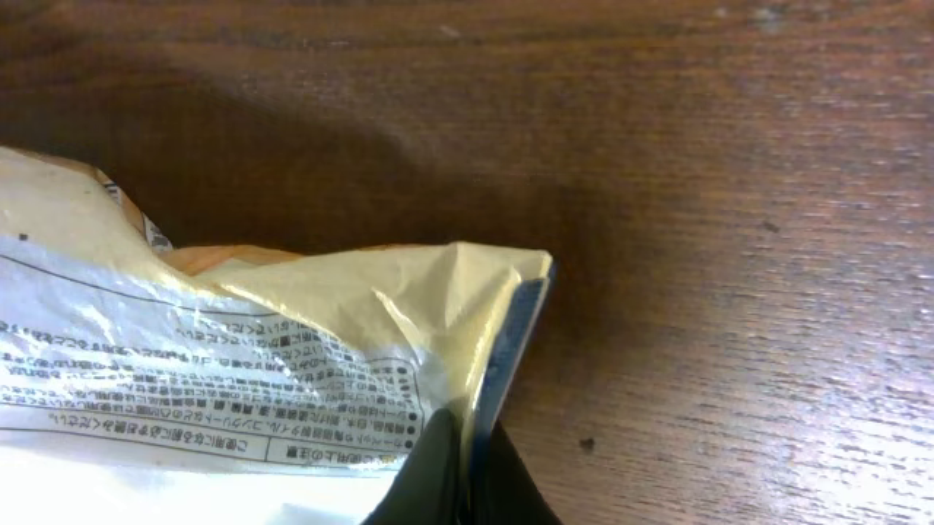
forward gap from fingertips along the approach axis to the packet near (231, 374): 10 millimeters
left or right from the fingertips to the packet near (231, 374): left
